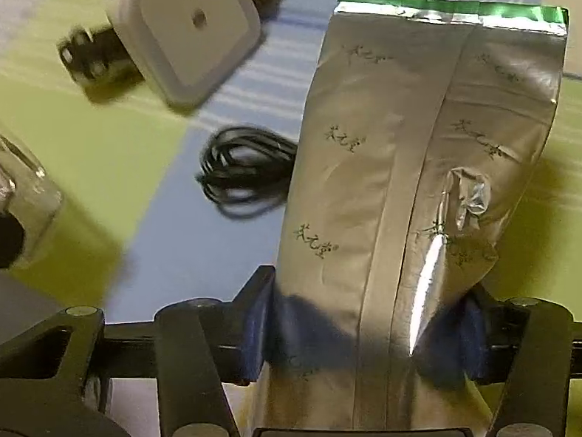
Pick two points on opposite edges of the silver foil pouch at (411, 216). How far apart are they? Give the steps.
Actual size ≈ 5.1 cm
Endpoints: (289, 193), (501, 233)
Size in the image = √((501 - 289)² + (233 - 193)²) = 216 px
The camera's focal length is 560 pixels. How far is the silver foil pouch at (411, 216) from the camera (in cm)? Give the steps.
Distance from the camera = focal length · actual size / size in the image = 560 · 5.1 / 216 = 13.2 cm
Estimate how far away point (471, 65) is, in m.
0.139
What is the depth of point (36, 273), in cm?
20.5
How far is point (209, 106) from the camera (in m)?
0.253
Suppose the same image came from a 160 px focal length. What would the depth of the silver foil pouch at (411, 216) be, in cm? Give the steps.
Distance from the camera = focal length · actual size / size in the image = 160 · 5.1 / 216 = 3.8 cm
